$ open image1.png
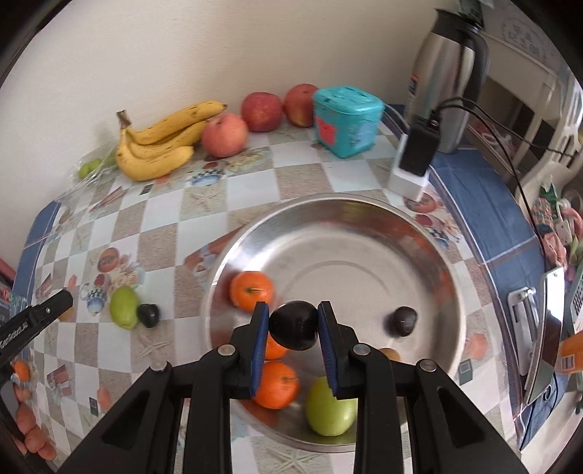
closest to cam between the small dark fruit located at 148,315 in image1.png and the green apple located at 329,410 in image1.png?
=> the green apple
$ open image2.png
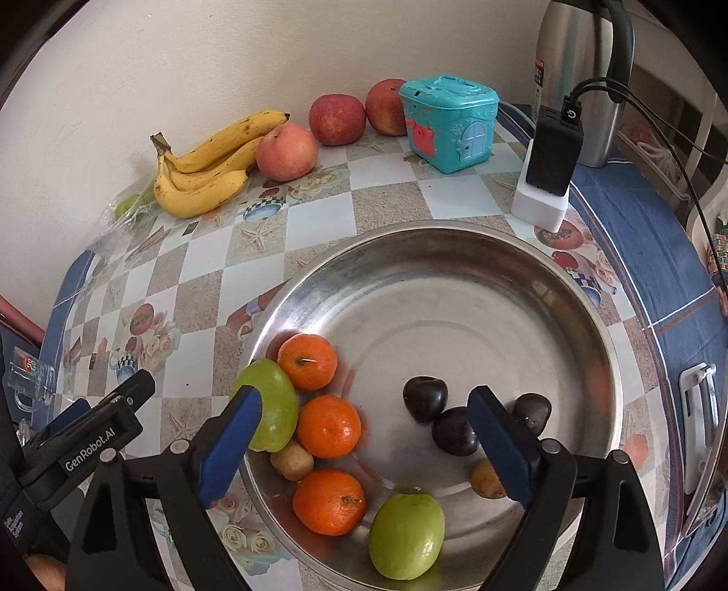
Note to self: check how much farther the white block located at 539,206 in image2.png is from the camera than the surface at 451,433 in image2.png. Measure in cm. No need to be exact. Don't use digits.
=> five centimetres
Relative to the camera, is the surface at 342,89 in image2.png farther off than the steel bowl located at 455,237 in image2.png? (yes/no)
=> yes
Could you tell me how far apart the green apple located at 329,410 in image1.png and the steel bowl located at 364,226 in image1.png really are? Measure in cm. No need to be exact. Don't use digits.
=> eighteen centimetres
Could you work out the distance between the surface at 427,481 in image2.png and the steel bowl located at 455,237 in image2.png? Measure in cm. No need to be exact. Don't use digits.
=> sixteen centimetres
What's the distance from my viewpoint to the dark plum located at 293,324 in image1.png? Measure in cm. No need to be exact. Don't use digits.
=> eleven centimetres
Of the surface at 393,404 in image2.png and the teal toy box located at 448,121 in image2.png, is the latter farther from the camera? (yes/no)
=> yes
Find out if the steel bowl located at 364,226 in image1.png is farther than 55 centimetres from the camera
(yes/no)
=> no
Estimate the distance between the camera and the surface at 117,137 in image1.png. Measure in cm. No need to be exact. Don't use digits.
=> thirty-four centimetres
